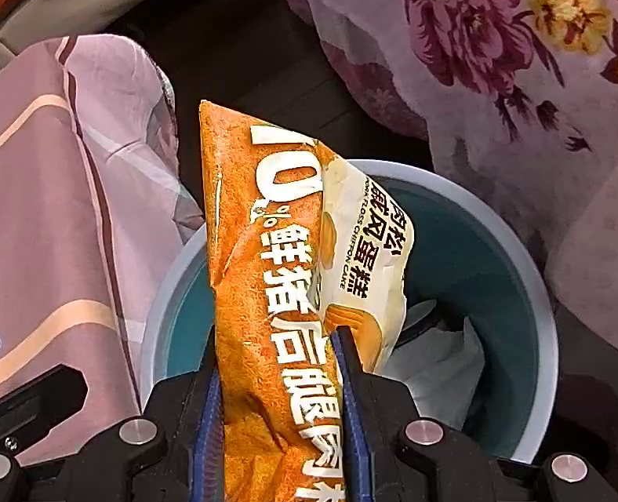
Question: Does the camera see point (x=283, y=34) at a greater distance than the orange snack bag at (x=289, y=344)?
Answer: yes

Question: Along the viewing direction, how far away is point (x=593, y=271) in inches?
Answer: roughly 8 inches

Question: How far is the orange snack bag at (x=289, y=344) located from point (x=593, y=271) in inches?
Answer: roughly 6 inches

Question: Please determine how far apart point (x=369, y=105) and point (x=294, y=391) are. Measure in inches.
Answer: roughly 21 inches

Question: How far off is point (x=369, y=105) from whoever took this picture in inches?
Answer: roughly 23 inches

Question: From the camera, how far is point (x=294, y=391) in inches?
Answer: roughly 4 inches

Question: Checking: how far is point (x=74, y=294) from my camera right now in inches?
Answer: roughly 10 inches

